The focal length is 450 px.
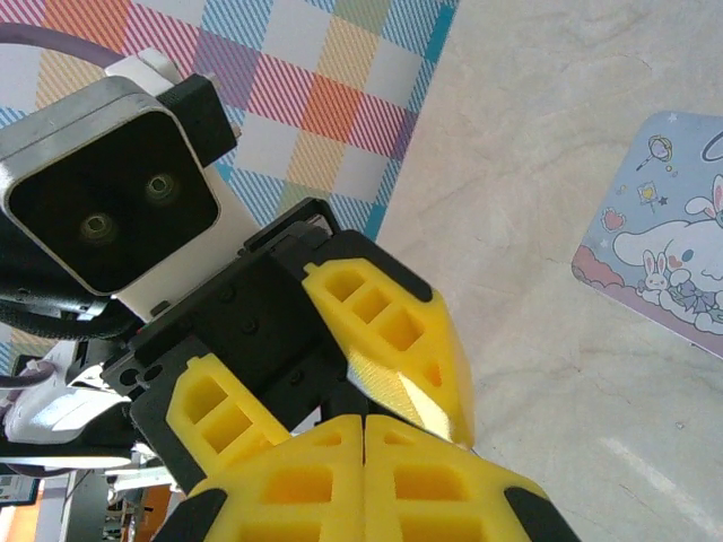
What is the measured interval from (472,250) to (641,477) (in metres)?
0.291

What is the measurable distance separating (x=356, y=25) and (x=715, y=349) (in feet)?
2.117

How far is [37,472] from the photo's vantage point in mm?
413

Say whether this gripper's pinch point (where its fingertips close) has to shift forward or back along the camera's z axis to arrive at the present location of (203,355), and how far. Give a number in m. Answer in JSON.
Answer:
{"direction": "forward", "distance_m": 0.033}

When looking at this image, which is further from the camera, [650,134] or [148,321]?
[650,134]

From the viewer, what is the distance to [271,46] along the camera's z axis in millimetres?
653

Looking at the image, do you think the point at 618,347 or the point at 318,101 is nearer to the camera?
the point at 618,347

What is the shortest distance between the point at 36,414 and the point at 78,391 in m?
0.090

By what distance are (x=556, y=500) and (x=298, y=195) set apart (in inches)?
22.33

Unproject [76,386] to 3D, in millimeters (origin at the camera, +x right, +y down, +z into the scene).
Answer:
(-177, 72, 278)

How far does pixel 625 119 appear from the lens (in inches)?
15.83

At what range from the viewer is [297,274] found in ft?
0.445

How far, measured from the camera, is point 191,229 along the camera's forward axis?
0.128 meters

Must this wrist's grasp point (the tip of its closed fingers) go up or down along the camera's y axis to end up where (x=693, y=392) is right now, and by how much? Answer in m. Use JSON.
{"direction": "down", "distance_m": 0.053}

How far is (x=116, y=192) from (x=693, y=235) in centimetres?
31.4

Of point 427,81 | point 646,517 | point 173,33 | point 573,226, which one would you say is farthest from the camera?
point 427,81

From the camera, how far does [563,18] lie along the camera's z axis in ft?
1.581

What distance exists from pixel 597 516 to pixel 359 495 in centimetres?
40.6

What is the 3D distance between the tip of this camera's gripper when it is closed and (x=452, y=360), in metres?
0.032

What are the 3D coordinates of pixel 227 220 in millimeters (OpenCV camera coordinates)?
(-44, -18, 153)

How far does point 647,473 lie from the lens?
0.342 meters

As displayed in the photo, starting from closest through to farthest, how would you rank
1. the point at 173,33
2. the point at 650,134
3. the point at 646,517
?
the point at 650,134
the point at 646,517
the point at 173,33

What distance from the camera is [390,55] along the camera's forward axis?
0.727 m

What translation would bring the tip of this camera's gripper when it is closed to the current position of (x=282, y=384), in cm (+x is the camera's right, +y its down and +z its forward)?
(-2.8, 0.6, 6.9)

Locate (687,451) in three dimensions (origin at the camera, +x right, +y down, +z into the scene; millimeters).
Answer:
(242, 130, 321)

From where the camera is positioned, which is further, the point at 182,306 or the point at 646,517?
the point at 646,517

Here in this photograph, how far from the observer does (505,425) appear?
0.467 m
